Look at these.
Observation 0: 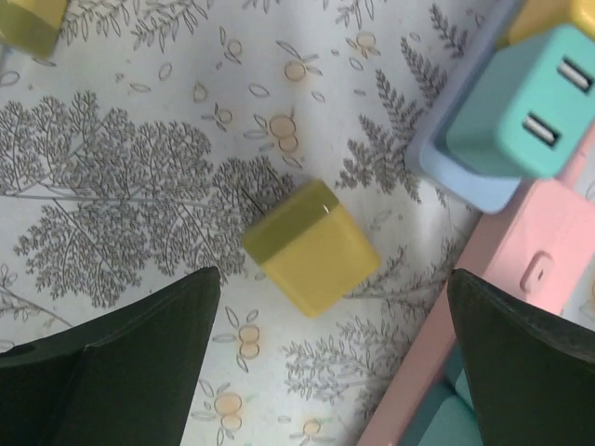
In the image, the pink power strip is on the right.
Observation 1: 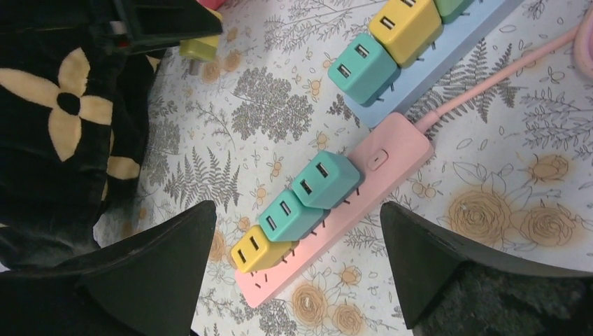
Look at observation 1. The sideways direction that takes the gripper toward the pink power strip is right.
